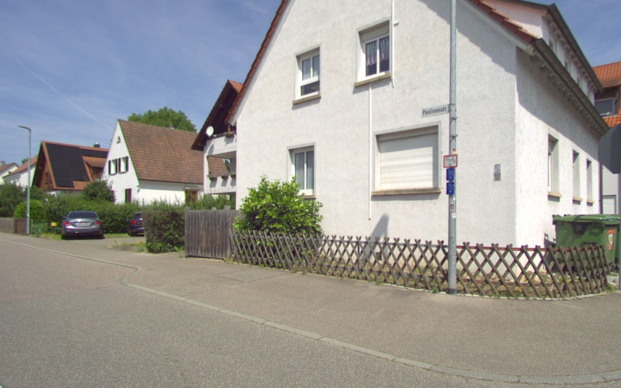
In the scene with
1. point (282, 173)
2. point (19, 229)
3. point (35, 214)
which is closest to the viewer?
point (282, 173)

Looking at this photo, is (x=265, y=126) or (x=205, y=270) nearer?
(x=205, y=270)

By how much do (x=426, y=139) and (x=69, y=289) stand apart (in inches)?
314

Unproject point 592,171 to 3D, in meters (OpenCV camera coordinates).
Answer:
(10.01, -0.77, 13.78)

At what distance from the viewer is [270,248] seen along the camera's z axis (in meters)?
9.57

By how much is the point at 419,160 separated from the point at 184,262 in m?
6.91

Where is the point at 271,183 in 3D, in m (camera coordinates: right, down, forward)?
(-1.17, -0.30, 12.49)

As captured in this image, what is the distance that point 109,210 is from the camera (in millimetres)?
26756

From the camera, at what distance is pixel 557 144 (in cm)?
1014

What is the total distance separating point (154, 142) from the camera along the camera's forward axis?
37.4 metres

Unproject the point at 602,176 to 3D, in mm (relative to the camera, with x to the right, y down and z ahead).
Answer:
(11136, -652, 14766)

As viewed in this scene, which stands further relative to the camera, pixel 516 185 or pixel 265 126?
pixel 265 126

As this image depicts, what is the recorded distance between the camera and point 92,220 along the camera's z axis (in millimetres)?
21602

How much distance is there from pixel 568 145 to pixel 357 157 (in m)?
6.06

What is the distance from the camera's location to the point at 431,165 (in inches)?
352

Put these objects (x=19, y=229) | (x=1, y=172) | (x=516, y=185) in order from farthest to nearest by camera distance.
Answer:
1. (x=1, y=172)
2. (x=19, y=229)
3. (x=516, y=185)

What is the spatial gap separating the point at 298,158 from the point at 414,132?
3951 millimetres

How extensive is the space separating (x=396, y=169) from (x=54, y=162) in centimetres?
4985

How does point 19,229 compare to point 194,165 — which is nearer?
point 19,229

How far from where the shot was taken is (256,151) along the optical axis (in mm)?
13092

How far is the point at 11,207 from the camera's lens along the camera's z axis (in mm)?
33660

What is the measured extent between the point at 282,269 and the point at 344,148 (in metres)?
3.43

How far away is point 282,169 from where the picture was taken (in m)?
12.2
